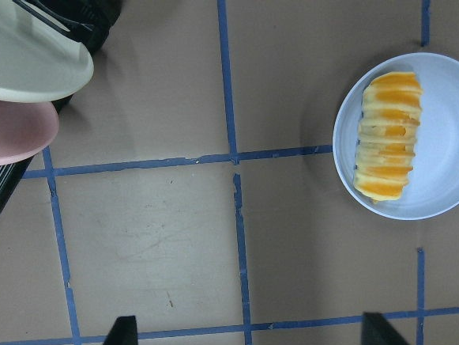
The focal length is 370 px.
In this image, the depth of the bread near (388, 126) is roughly 42.1 cm.
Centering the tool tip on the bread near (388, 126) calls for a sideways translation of 18.1 cm to the right.
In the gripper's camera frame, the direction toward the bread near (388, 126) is up.
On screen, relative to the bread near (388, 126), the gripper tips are lower.
